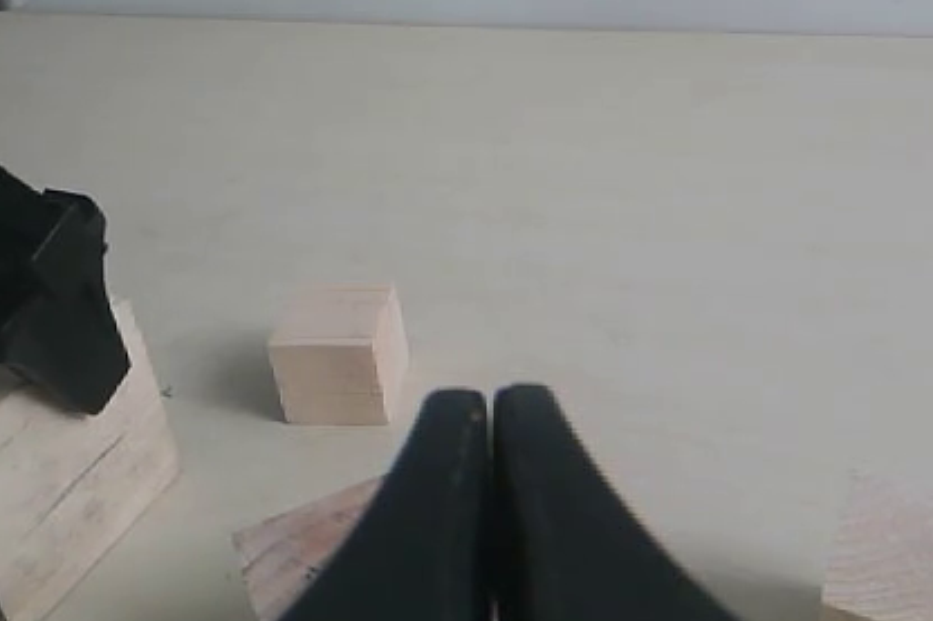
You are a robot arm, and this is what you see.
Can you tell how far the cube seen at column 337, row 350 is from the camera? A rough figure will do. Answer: Looks like 40 cm.
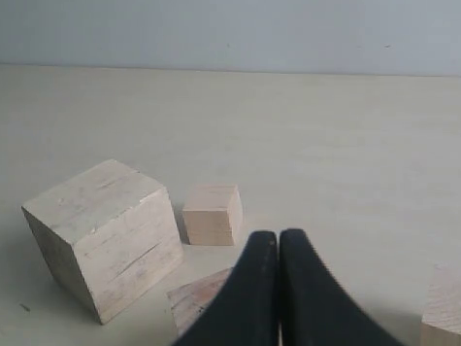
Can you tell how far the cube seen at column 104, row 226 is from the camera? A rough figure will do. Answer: Looks like 34 cm.
